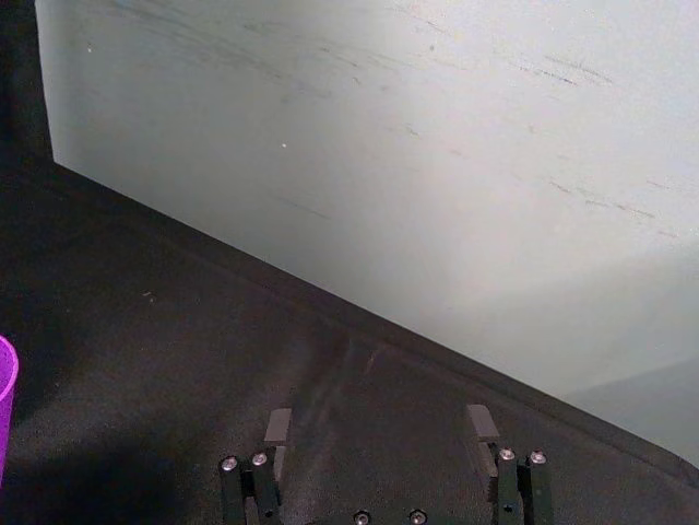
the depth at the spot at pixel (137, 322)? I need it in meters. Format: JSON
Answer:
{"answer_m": 0.319}
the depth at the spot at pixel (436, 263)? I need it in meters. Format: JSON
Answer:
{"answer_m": 0.705}
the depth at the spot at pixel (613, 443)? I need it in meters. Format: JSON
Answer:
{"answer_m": 0.343}
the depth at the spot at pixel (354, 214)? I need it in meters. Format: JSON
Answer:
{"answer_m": 0.719}
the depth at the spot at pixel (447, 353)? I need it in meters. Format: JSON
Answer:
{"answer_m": 0.401}
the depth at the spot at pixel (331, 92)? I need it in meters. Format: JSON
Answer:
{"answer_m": 0.658}
